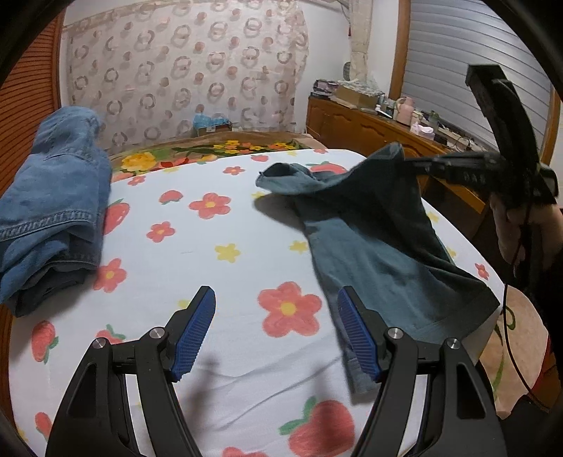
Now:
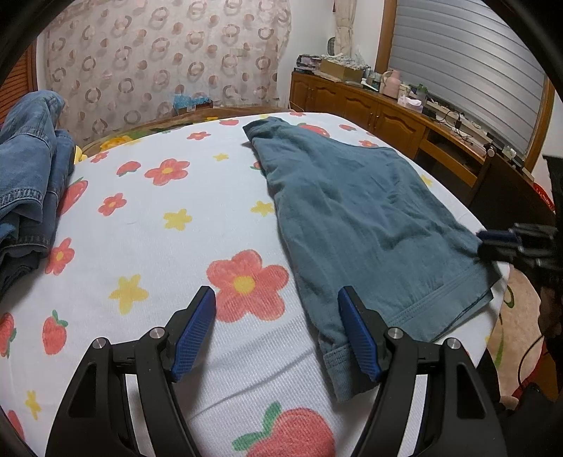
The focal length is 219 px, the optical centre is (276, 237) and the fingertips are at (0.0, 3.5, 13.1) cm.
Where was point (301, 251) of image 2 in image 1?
[334, 283]
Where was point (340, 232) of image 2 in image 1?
[363, 269]
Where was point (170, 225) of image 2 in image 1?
[222, 257]
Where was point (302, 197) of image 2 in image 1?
[333, 240]
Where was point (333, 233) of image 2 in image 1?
[357, 270]
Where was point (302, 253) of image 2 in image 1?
[334, 284]
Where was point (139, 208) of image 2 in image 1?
[189, 238]
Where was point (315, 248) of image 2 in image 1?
[345, 280]
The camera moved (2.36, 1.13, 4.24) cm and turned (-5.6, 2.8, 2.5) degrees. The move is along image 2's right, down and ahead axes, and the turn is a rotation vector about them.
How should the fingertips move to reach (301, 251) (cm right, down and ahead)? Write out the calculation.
Same point in image 1: (334, 283)
Lens distortion: too large to triangulate
Depth by eye ~ 14.2 cm
Right of the camera = (x - centre x) * depth / focal length = (301 - 276) * 14.2 / 219 = 1.6 cm
Down from the camera = (y - centre y) * depth / focal length = (251 - 237) * 14.2 / 219 = 0.9 cm
From the fingertips = (right, down, depth) - fingertips = (1.6, 0.9, 14.2) - (0.0, 3.5, 13.1) = (1.6, -2.6, 1.1) cm
Would the fingertips close on that exact spot? no
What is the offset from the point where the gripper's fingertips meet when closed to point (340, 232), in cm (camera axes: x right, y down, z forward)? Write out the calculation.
Same point in image 1: (363, 269)
Lens distortion: too large to triangulate
Depth by eye ~ 15.5 cm
Right of the camera ~ 4.7 cm
Down from the camera ~ -0.3 cm
From the fingertips = (right, down, depth) - fingertips = (4.7, -0.3, 15.5) - (0.0, 3.5, 13.1) = (4.7, -3.8, 2.4) cm
Would the fingertips close on that exact spot? no
